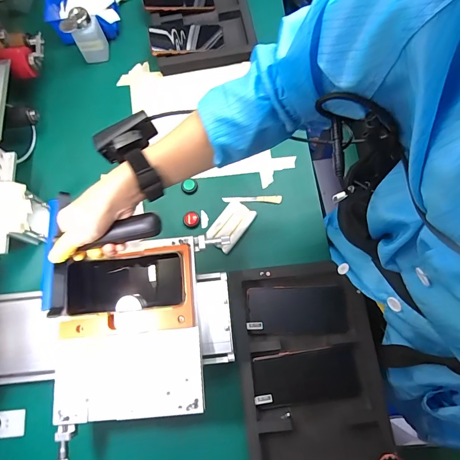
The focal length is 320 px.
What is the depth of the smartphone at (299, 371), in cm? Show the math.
Edge pixels: (253, 386), (357, 368)
Real span across the line of sight ≈ 16.9 cm
Span in the image = √((357 − 253)² + (386 − 368)²) = 106 px
Depth = focal length × real span / span in the image = 320 × 16.9 / 106 = 51.0 cm
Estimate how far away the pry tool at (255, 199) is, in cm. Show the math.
Edge pixels: (222, 199), (282, 199)
Real span across the line of sight ≈ 11.8 cm
Span in the image = 282 − 222 = 60 px
Depth = focal length × real span / span in the image = 320 × 11.8 / 60 = 62.9 cm
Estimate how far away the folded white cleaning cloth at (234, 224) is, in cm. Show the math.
Edge pixels: (246, 206), (214, 245)
Real span across the line of sight ≈ 9.5 cm
Span in the image = √((246 − 214)² + (245 − 206)²) = 50 px
Depth = focal length × real span / span in the image = 320 × 9.5 / 50 = 60.8 cm
